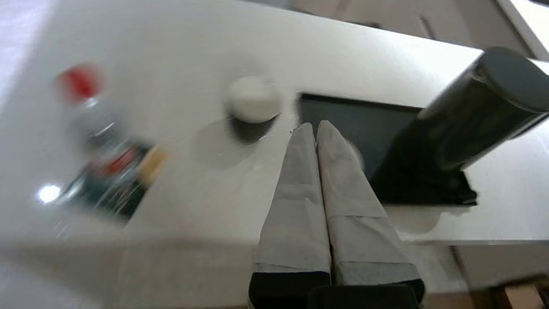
Depth estimate for the spot at (212, 120), please. Tell me briefly.
Answer:
It's 59.5 cm away.
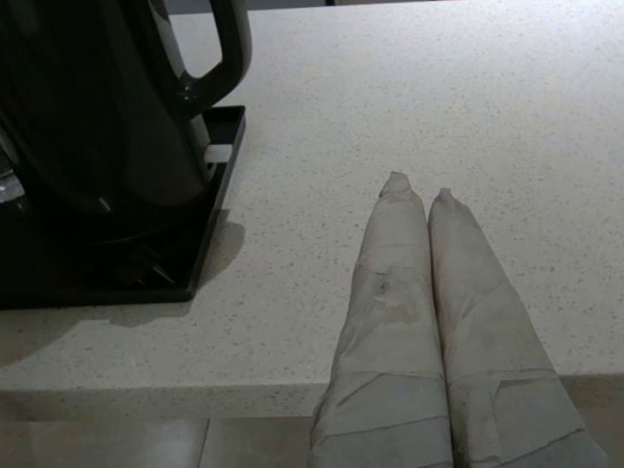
Depth estimate for the spot at (476, 29), please. Tell me briefly.
Answer:
It's 63.0 cm away.
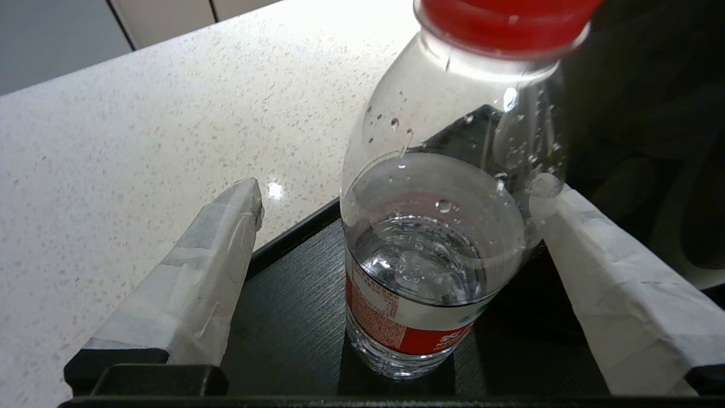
Depth estimate for the spot at (110, 153), please. Tell me briefly.
Answer:
It's 32.6 cm away.
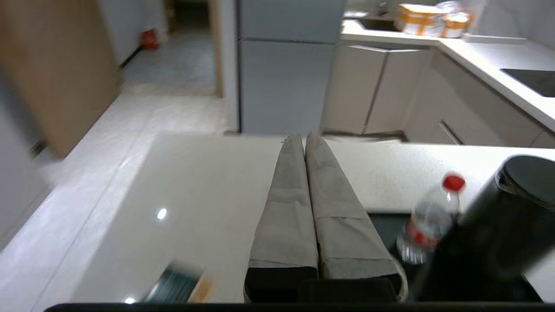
Depth estimate for the spot at (104, 59), please. Tell me briefly.
Answer:
It's 254.9 cm away.
